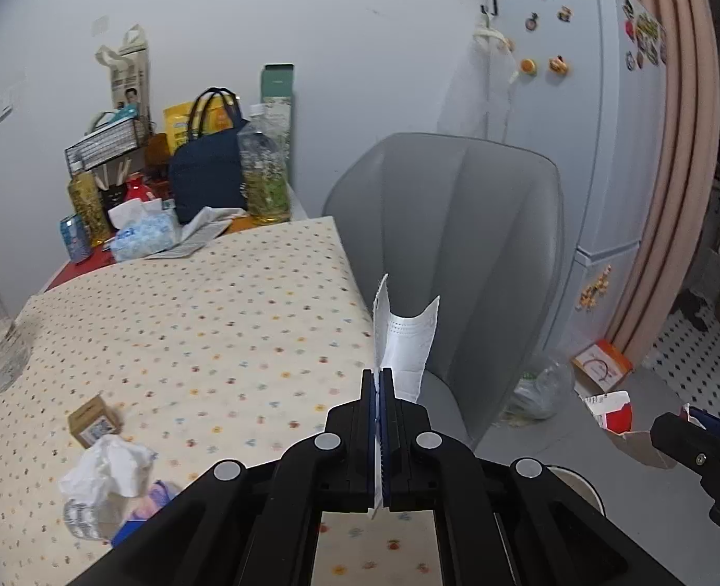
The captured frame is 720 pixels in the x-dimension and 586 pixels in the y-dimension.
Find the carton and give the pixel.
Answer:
(616, 415)

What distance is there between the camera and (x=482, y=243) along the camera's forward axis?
500 millimetres

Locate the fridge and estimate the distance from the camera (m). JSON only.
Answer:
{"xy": [583, 120], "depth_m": 0.628}

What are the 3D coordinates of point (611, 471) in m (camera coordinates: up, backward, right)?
(-0.612, -0.713, 0.855)

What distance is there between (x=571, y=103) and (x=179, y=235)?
3.394 ft

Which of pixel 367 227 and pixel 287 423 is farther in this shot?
pixel 367 227

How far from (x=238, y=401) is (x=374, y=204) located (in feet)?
1.558

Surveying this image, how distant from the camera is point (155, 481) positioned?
0.179 m

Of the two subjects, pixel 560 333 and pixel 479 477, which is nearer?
pixel 479 477

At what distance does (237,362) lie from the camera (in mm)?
291

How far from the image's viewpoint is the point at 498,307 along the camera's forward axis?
0.466 metres

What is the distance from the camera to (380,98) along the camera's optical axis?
0.901 metres

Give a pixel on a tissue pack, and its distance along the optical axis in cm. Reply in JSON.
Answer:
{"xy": [144, 232], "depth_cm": 49.1}

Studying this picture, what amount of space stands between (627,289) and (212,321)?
1.415 metres

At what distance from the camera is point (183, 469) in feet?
0.632

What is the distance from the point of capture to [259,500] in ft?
0.213

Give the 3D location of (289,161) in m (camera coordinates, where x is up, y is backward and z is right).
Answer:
(0.413, -0.937, -0.225)

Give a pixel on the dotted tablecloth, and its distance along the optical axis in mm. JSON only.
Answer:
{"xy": [217, 329], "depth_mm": 334}

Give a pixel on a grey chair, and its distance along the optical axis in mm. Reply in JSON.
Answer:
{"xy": [457, 235], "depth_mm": 543}

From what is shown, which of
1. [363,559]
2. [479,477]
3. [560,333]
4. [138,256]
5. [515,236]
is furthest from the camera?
[560,333]

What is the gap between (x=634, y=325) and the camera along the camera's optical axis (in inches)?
38.21

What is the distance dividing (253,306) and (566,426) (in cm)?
112.4

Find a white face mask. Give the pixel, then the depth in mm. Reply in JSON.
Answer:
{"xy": [405, 344], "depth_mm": 129}
